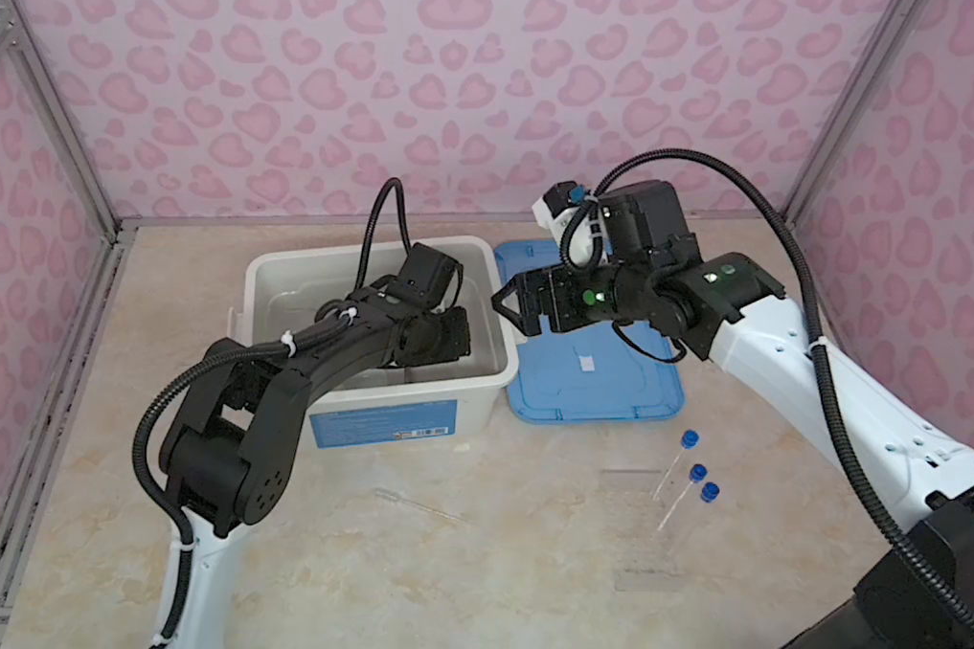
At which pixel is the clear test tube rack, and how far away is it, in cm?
(674, 503), 83.2 cm
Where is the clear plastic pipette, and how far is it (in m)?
(382, 492), 0.924 m
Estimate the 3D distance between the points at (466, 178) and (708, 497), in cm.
64.5
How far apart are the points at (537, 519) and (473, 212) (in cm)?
55.8
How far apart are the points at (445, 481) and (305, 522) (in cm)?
18.5
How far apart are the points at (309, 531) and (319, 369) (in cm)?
36.5
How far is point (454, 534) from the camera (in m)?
0.89
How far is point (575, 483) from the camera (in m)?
0.93
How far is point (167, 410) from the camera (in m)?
0.51
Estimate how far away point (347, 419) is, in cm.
88.8
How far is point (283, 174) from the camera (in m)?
1.21
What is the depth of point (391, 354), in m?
0.75
